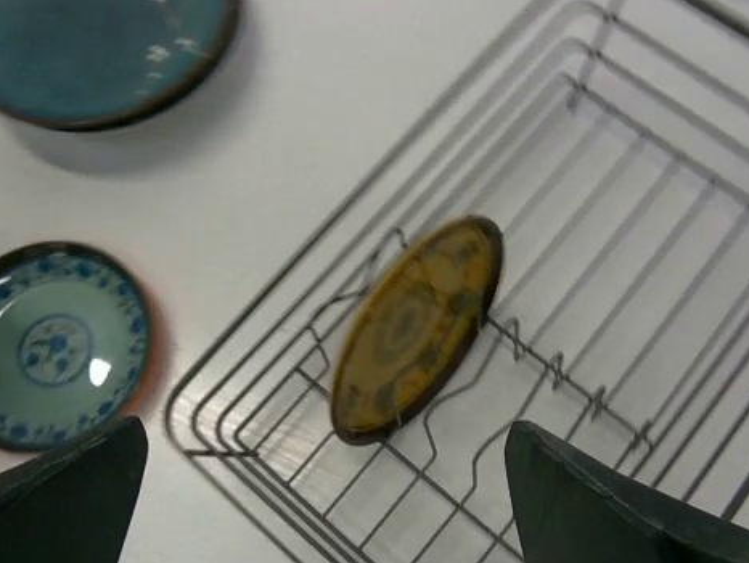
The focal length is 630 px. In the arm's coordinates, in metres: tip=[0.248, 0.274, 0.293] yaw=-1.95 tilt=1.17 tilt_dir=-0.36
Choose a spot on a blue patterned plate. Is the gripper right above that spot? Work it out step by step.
Blue patterned plate: at (45, 338)
Spot straight below the gripper: (359, 508)
Error right in the image: about -0.217 m
Error up in the image: about 0.114 m
Image right, in the arm's axes = (cos(yaw), sin(yaw)) = (cos(-1.95), sin(-1.95)) = (-0.370, -0.929)
Image up, in the arm's axes = (-sin(yaw), cos(yaw)) = (0.929, -0.370)
Move = error right * image right + error up * image up = -0.217 * (-0.370, -0.929) + 0.114 * (0.929, -0.370) = (0.186, 0.159) m
New position = tip + move = (0.248, 0.274) + (0.186, 0.159) = (0.434, 0.433) m
Length of the move = sqrt(0.186^2 + 0.159^2) = 0.245 m
Lined up (within 0.02 m)? 0.245 >= 0.02, so no
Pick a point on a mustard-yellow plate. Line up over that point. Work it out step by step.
Mustard-yellow plate: at (417, 325)
Spot straight below the gripper: (359, 508)
Error right in the image: about 0.036 m
Error up in the image: about 0.101 m
Image right, in the arm's axes = (cos(yaw), sin(yaw)) = (cos(-1.95), sin(-1.95)) = (-0.370, -0.929)
Image up, in the arm's axes = (-sin(yaw), cos(yaw)) = (0.929, -0.370)
Move = error right * image right + error up * image up = 0.036 * (-0.370, -0.929) + 0.101 * (0.929, -0.370) = (0.081, -0.071) m
New position = tip + move = (0.248, 0.274) + (0.081, -0.071) = (0.329, 0.203) m
Length of the move = sqrt(0.081^2 + (-0.071)^2) = 0.108 m
Lined up already (within 0.02 m)? 0.108 >= 0.02, so no
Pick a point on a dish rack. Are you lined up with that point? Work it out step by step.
Dish rack: at (651, 161)
Spot straight below the gripper: (359, 508)
Error right in the image: about 0.221 m
Error up in the image: about 0.252 m
Image right, in the arm's axes = (cos(yaw), sin(yaw)) = (cos(-1.95), sin(-1.95)) = (-0.370, -0.929)
Image up, in the arm's axes = (-sin(yaw), cos(yaw)) = (0.929, -0.370)
Move = error right * image right + error up * image up = 0.221 * (-0.370, -0.929) + 0.252 * (0.929, -0.370) = (0.152, -0.299) m
New position = tip + move = (0.248, 0.274) + (0.152, -0.299) = (0.400, -0.025) m
Length of the move = sqrt(0.152^2 + (-0.299)^2) = 0.335 m
Lined up (within 0.02 m)? 0.335 >= 0.02, so no
